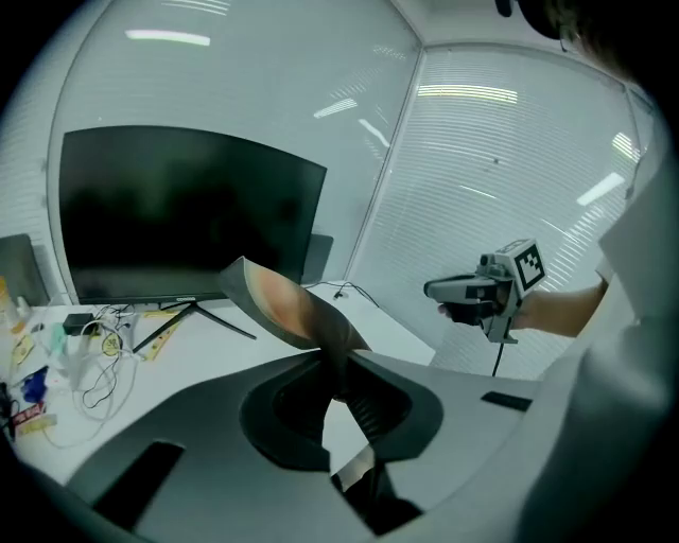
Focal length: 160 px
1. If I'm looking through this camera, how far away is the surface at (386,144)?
642 millimeters.
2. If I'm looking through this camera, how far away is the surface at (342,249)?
798 millimeters.
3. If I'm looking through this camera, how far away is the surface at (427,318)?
622 millimeters.
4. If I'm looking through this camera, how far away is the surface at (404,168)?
650 millimeters.
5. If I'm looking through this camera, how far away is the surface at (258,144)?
244 millimeters.
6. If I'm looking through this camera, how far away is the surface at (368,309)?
708 millimeters.
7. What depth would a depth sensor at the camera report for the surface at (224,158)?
218 millimeters.
